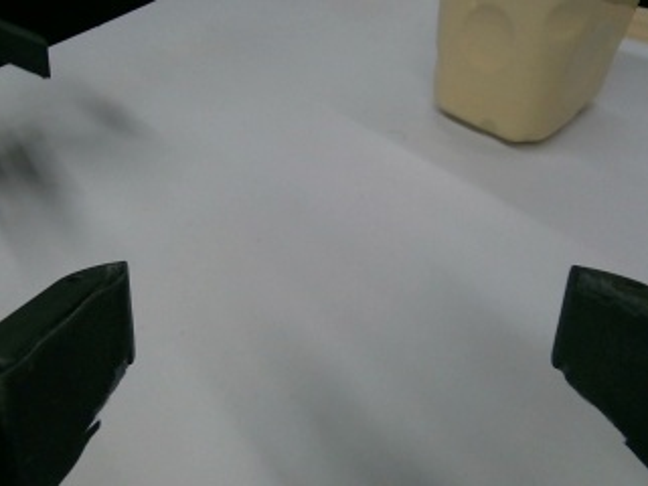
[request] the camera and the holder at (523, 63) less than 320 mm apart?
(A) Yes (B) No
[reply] (A) Yes
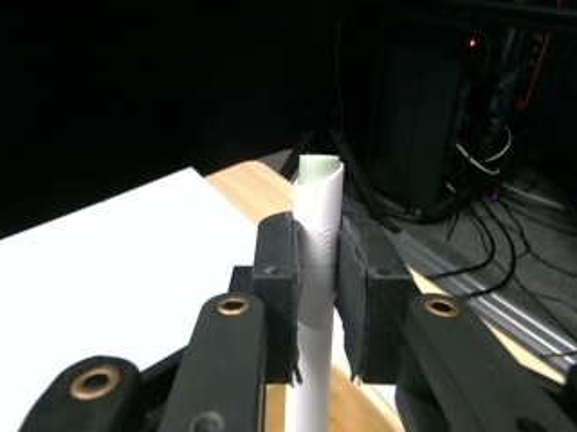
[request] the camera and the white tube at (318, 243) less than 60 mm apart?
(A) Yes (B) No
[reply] (B) No
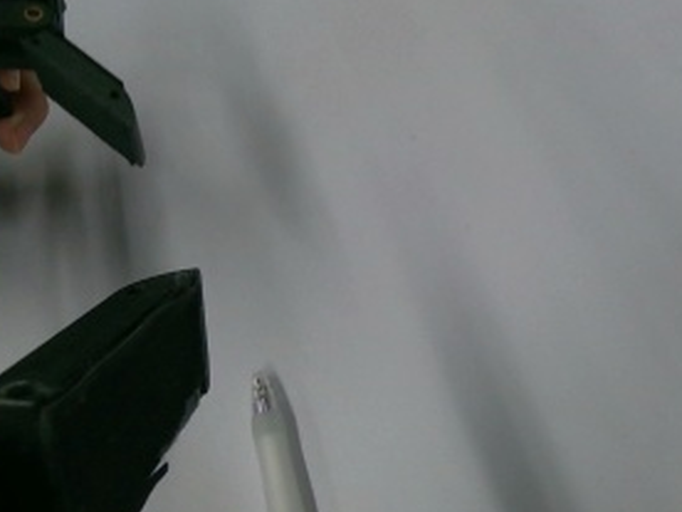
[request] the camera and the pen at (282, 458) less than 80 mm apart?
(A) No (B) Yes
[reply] (A) No
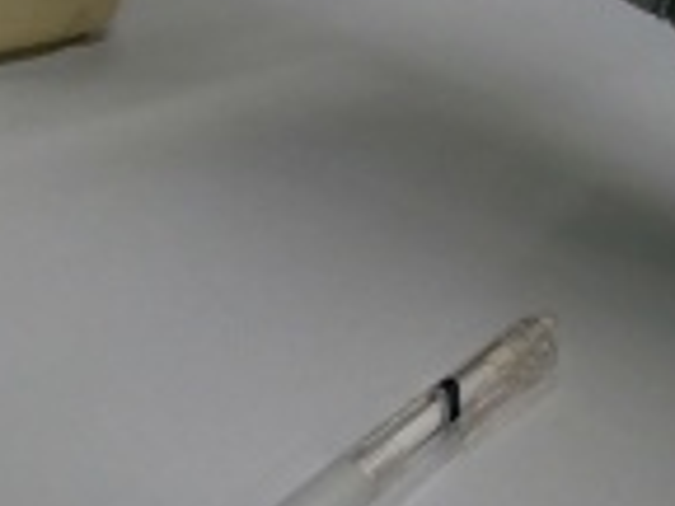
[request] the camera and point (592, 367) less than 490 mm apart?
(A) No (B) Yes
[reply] (B) Yes
